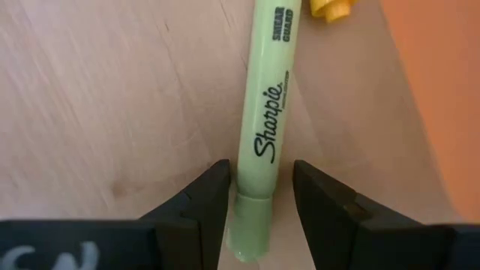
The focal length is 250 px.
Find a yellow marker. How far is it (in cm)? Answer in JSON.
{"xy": [332, 11], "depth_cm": 9.4}
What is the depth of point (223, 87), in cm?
10.7
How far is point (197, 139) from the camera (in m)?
0.108
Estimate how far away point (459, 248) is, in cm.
3.5
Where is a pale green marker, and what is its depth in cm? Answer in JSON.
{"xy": [277, 12], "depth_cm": 8.9}
